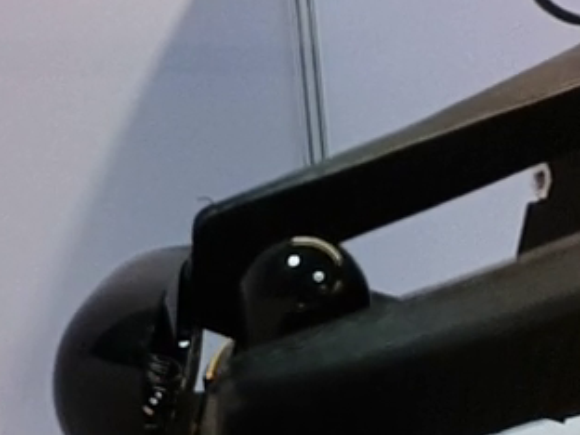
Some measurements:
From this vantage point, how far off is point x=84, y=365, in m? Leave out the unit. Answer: 0.072
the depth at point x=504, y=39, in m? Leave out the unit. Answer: 0.859
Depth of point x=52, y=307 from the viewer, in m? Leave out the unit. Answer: 0.704
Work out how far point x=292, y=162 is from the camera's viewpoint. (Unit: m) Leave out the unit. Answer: 1.057
